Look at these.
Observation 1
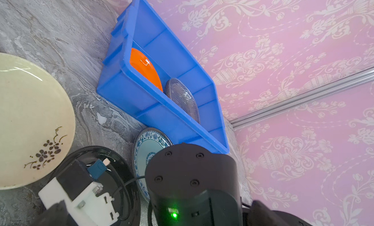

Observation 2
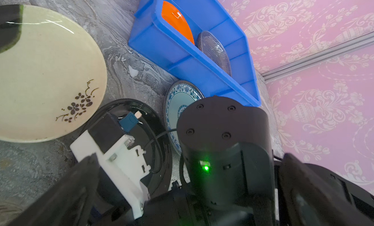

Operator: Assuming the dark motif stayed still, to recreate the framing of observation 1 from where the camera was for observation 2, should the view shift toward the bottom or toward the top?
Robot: Toward the top.
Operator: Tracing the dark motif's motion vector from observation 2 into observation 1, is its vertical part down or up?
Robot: Down.
